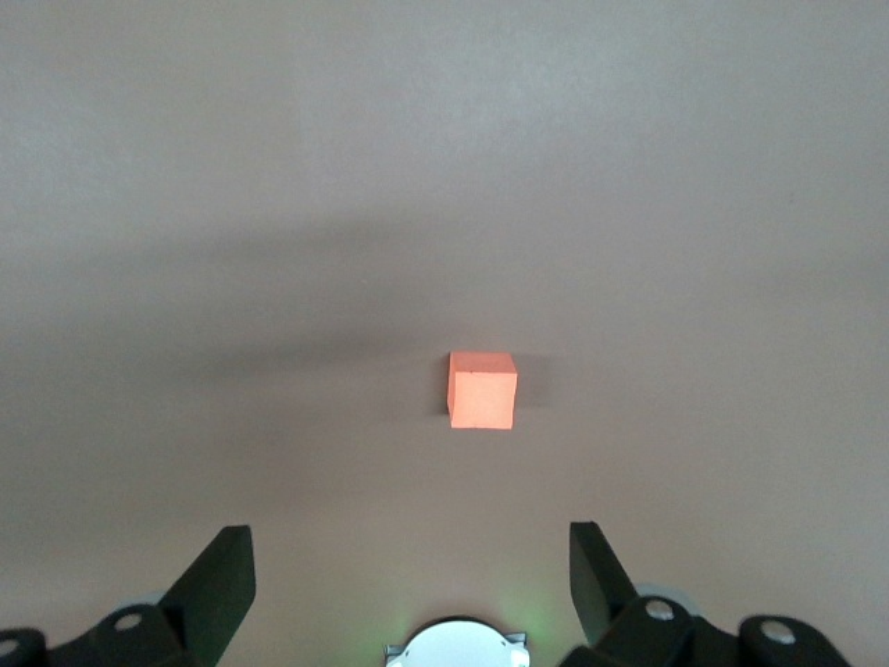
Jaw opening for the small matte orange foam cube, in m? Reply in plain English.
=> The small matte orange foam cube has a width of 0.063 m.
